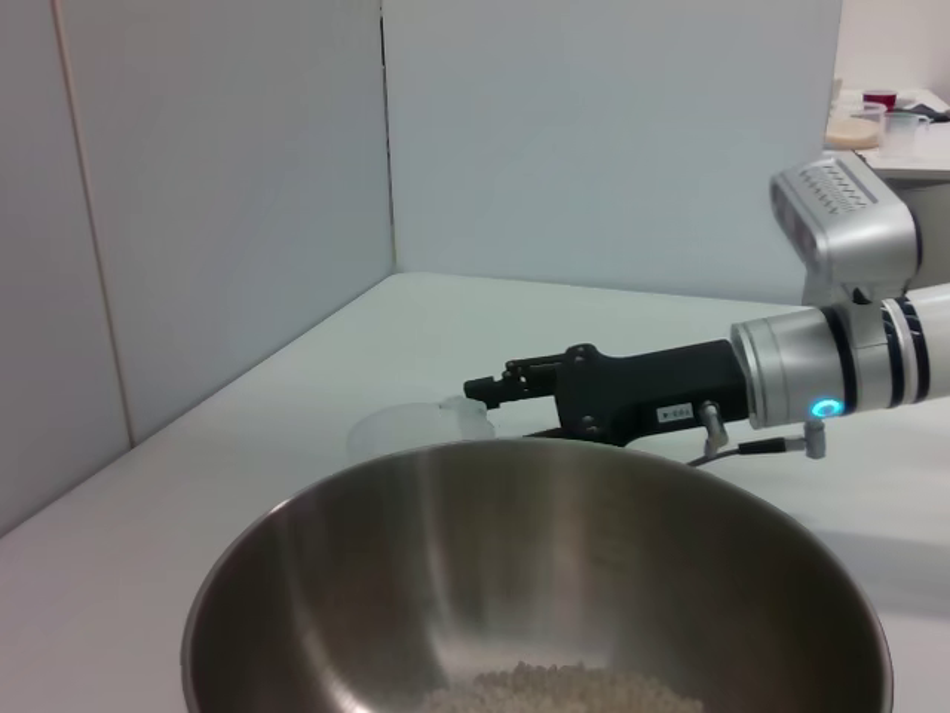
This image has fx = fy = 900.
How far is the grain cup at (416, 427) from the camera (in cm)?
60.6
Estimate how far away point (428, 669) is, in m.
0.379
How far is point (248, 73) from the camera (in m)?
0.639
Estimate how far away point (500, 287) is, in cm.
86.2
